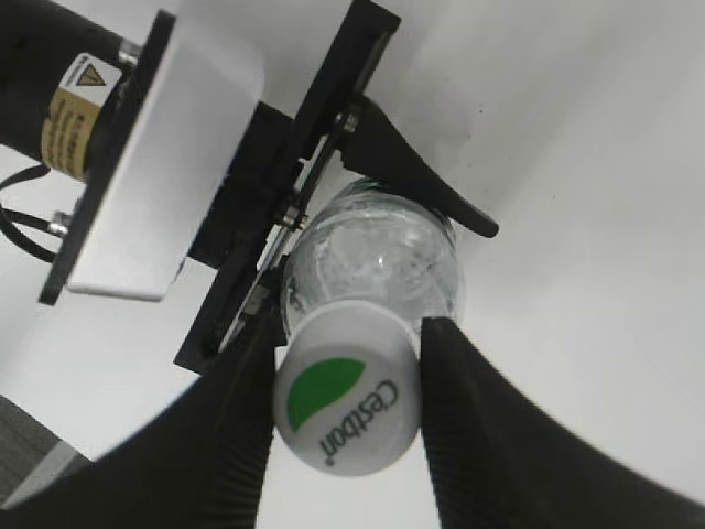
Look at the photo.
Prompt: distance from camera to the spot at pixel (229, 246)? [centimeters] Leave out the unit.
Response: 17.8

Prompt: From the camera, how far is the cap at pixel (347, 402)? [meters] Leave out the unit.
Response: 0.091

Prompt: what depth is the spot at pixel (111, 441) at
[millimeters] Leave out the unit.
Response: 333

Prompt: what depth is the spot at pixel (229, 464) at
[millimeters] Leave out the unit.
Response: 79

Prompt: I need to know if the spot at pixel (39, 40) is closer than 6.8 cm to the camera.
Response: nope

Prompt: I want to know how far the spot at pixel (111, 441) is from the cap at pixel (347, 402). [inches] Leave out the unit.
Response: 11.7

